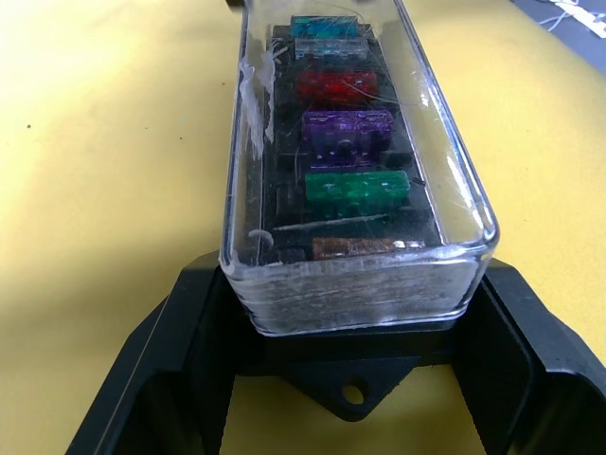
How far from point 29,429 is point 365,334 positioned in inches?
3.04

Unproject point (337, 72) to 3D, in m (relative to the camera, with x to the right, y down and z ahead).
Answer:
(0.009, -0.041, 0.097)

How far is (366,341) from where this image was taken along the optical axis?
0.237ft

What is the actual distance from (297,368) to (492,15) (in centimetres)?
21.5

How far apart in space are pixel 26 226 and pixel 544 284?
15.6cm

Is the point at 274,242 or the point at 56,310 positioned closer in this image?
the point at 274,242

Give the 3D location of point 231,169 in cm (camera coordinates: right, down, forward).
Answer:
(-1.4, -1.2, 7.5)

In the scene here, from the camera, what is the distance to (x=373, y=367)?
0.247 feet

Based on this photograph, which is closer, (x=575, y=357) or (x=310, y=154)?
(x=575, y=357)

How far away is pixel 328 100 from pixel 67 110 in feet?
0.41

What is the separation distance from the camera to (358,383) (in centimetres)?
7.5

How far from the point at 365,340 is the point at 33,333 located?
0.09 meters

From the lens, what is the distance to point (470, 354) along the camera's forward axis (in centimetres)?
7.2

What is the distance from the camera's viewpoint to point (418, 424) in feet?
0.27

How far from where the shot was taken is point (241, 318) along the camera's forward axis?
2.98 inches

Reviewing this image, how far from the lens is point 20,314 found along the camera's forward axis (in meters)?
0.10

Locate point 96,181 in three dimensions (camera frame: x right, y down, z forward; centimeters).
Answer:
(-7.2, -1.6, 13.0)

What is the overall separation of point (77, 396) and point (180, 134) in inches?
3.71

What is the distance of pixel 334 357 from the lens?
0.248ft

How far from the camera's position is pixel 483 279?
0.07m
